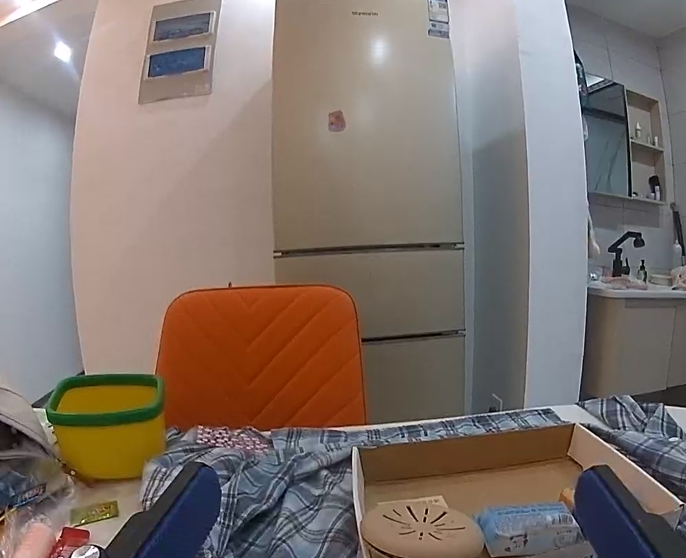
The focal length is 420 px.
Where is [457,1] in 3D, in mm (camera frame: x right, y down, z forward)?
(468, -1314, 1607)

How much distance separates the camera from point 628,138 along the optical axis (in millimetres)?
1661

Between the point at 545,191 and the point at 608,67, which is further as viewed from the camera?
the point at 608,67

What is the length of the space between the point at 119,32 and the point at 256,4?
629 millimetres

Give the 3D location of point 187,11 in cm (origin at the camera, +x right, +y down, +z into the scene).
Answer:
(-70.6, -119.0, 149.9)

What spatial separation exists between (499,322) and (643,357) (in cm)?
60.7

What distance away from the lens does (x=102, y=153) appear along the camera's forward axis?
151.1cm

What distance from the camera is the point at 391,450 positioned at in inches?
14.88

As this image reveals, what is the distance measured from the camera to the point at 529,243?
1.24 meters

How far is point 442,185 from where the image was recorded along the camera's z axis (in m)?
1.14

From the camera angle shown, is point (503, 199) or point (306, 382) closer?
point (306, 382)

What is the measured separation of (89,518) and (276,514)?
0.19 metres

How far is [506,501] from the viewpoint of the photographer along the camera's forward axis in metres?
0.32

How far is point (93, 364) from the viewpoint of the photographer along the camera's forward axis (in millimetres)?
1550

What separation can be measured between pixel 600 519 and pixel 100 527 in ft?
1.32

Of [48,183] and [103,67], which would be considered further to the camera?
[48,183]

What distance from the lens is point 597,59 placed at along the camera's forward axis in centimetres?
167.4

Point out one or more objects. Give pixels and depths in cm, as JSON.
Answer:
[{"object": "orange chair", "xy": [259, 358], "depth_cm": 64.0}, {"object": "open cardboard box", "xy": [505, 482], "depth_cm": 35.0}, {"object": "yellow bin", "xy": [107, 421], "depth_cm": 35.9}]
